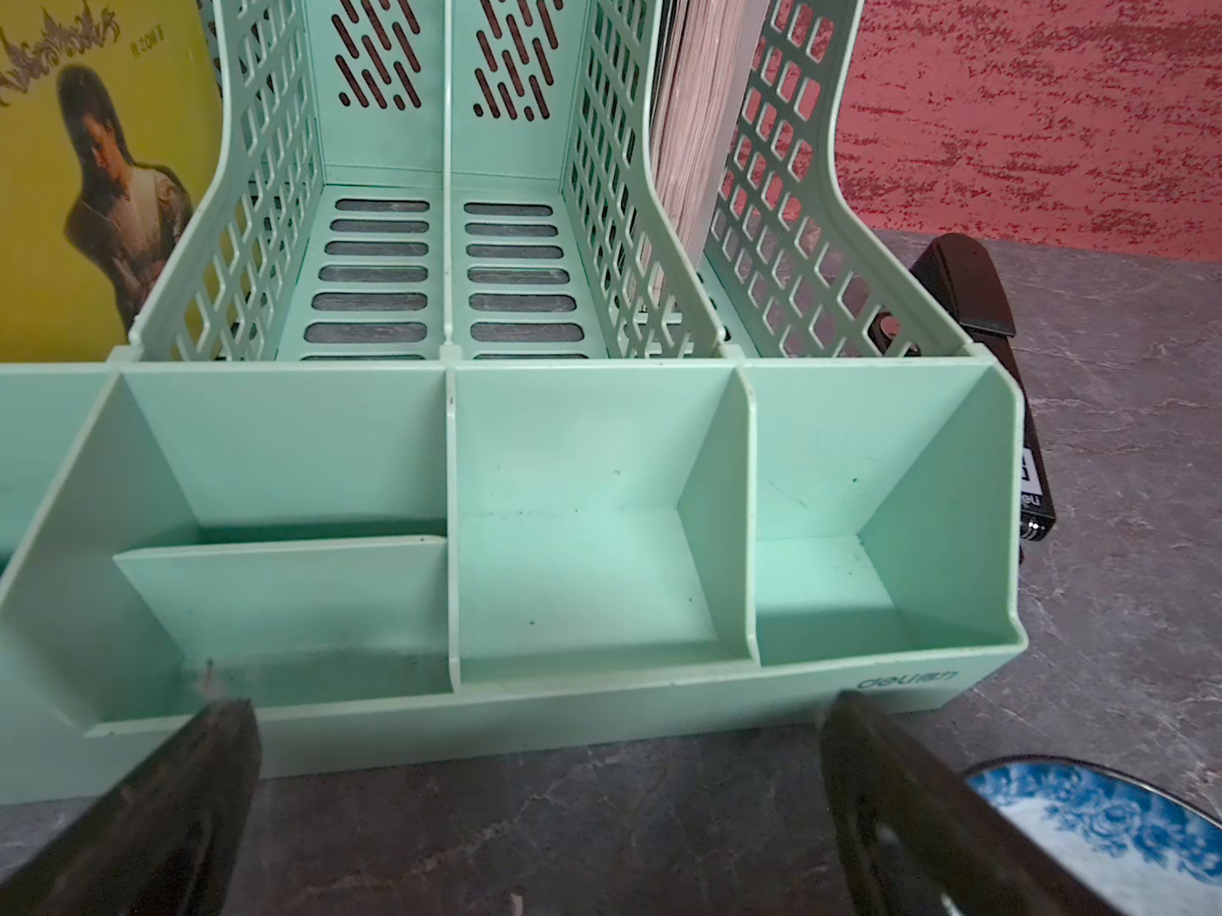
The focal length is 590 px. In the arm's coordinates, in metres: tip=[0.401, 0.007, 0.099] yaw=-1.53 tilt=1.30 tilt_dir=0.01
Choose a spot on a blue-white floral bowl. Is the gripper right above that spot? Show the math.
Blue-white floral bowl: at (1165, 864)
Going straight down, the gripper lands at: (503, 859)
Error right in the image ≈ 0.144 m
Error up in the image ≈ -0.008 m
Image right, in the arm's axes = (cos(yaw), sin(yaw)) = (cos(-1.53), sin(-1.53)) = (0.041, -0.999)
Image up, in the arm's axes = (-sin(yaw), cos(yaw)) = (0.999, 0.041)
Move = error right × image right + error up × image up = 0.144 × (0.041, -0.999) + (-0.008) × (0.999, 0.041) = (-0.002, -0.144) m
New position = tip + move = (0.401, 0.007) + (-0.002, -0.144) = (0.399, -0.137) m
Distance to move = √((-0.002)² + (-0.144)²) = 0.144 m
Lined up (within 0.02 m)? 0.144 ≥ 0.02, so no
